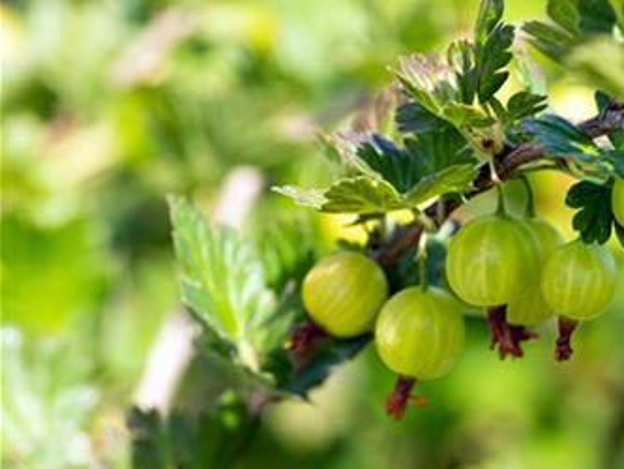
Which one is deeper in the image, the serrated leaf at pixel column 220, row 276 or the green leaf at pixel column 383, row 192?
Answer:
The serrated leaf
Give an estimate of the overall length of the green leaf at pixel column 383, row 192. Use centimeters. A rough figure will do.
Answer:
4 cm
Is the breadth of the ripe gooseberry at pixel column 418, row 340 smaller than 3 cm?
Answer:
Yes
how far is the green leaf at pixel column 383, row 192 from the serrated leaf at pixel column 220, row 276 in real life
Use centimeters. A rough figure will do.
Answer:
8 cm
